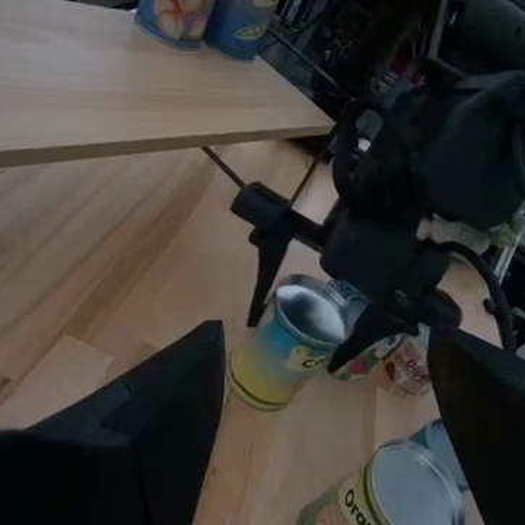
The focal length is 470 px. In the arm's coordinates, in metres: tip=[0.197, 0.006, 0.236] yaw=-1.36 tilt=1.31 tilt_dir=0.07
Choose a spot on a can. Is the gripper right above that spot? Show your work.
Can: at (295, 340)
Where the gripper would land: below the image
Gap right in the image ~ 0.070 m
Gap up in the image ~ 0.167 m
Image right, in the arm's axes = (cos(yaw), sin(yaw)) = (cos(-1.36), sin(-1.36)) = (0.209, -0.978)
Image up, in the arm's axes = (-sin(yaw), cos(yaw)) = (0.978, 0.209)
Move = gap right * image right + gap up * image up = 0.070 * (0.209, -0.978) + 0.167 * (0.978, 0.209) = (0.178, -0.034) m
Goal = tip + move = (0.197, 0.006) + (0.178, -0.034) = (0.375, -0.028) m
Distance to move = sqrt(0.178**2 + (-0.034)**2) = 0.181 m
Lined up (within 0.02 m)? 0.181 >= 0.02, so no
